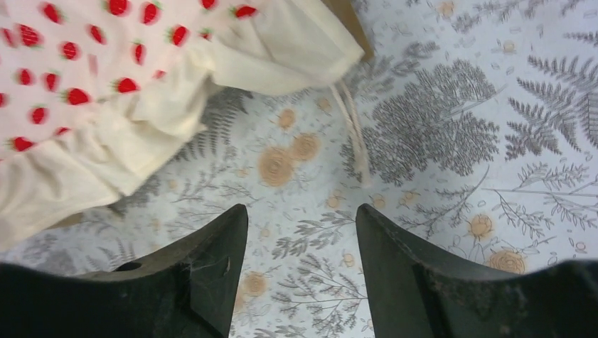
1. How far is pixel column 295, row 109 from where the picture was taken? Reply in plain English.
In this image, the depth of pixel column 295, row 109 is roughly 34.3 cm.
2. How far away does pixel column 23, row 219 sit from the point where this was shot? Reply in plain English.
Looking through the camera, pixel column 23, row 219 is about 30.2 cm away.
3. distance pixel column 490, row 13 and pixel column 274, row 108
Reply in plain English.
distance from pixel column 490, row 13 to pixel column 274, row 108 is roughly 22.6 cm
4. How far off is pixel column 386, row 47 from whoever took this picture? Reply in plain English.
The depth of pixel column 386, row 47 is 30.6 cm.
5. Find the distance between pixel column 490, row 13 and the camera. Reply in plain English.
Pixel column 490, row 13 is at a depth of 27.2 cm.
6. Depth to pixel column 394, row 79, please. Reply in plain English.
The camera sees pixel column 394, row 79 at a depth of 30.3 cm.
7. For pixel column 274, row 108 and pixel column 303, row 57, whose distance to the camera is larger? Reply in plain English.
In terms of distance to the camera, between pixel column 274, row 108 and pixel column 303, row 57 the larger belongs to pixel column 274, row 108.
